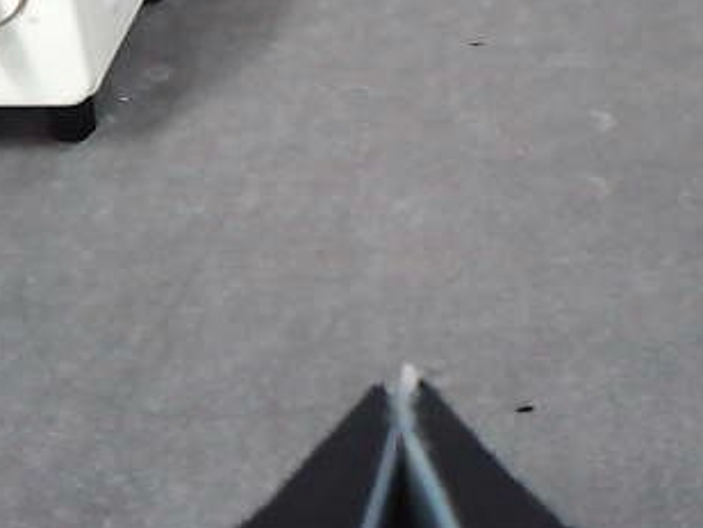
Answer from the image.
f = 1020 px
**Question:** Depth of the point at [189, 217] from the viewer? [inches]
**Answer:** Approximately 14.8 inches.

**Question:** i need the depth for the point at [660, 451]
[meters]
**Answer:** Approximately 0.279 meters.

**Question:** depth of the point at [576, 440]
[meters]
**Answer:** Approximately 0.283 meters.

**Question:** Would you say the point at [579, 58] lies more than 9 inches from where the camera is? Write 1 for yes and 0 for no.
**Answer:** 1

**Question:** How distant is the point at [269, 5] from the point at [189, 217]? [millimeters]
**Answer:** Approximately 196 millimeters.

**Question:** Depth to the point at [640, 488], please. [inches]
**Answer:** Approximately 10.6 inches.

